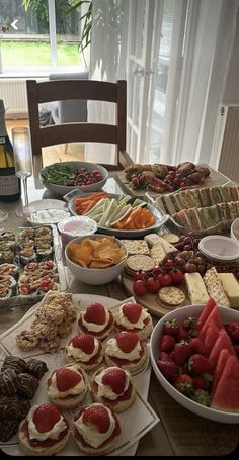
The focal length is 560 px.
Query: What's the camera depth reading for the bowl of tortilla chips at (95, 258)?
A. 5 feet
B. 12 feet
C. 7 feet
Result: A
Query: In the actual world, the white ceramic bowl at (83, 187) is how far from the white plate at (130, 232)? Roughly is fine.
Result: 1 foot.
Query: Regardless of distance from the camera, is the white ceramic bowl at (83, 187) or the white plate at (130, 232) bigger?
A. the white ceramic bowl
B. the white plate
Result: B
